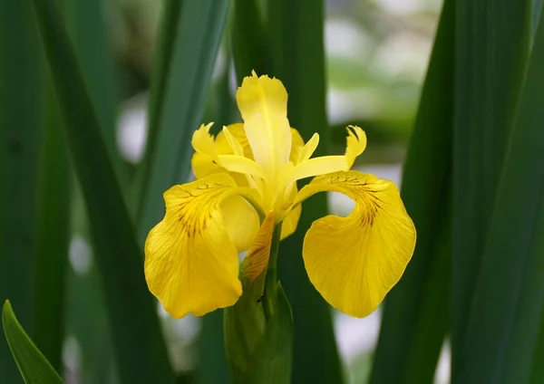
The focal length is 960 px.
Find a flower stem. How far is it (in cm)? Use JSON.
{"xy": [272, 274], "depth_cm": 29.5}
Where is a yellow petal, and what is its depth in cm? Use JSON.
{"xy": [358, 242], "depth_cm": 28.4}
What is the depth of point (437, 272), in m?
0.379
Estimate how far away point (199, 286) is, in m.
0.267
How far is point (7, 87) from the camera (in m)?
0.372
